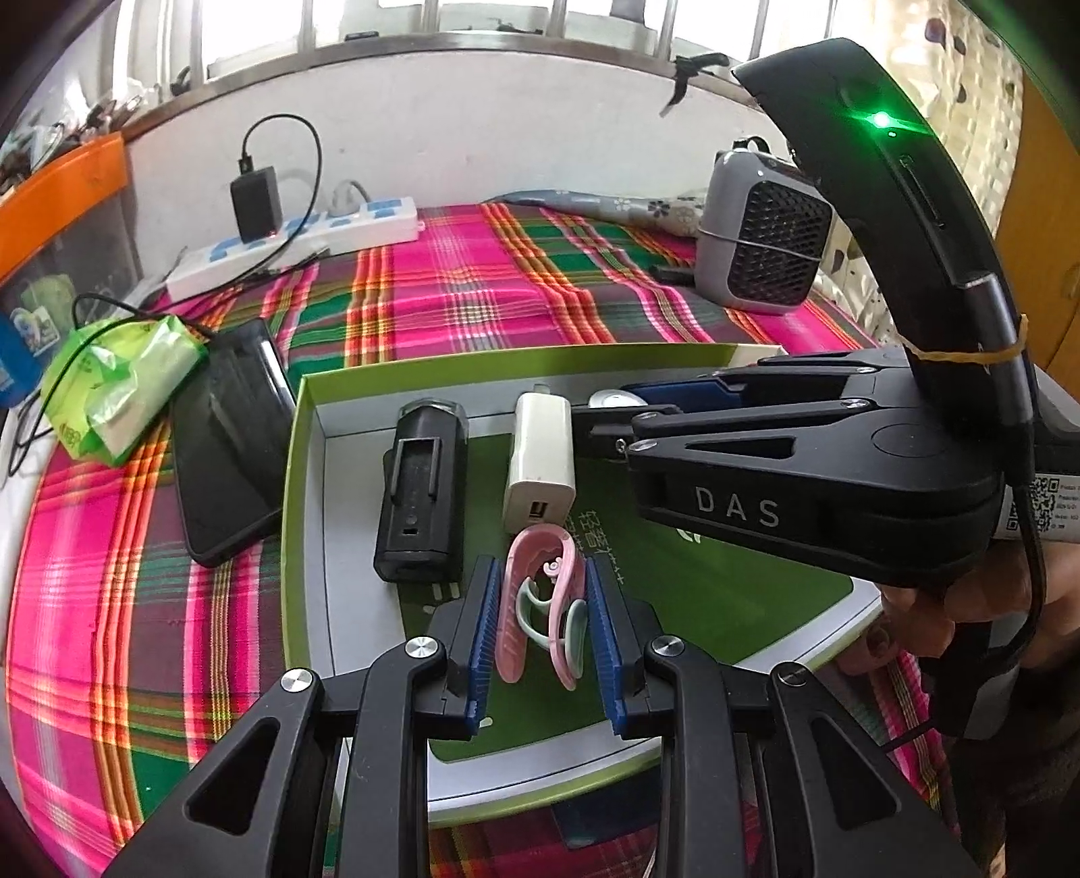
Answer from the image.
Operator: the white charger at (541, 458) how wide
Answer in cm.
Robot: about 2.0 centimetres
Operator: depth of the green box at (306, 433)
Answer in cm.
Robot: about 13.2 centimetres
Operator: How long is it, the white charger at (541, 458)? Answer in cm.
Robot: about 4.4 centimetres
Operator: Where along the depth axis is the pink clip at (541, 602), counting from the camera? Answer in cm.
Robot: about 11.4 centimetres
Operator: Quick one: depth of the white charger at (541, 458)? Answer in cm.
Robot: about 12.7 centimetres
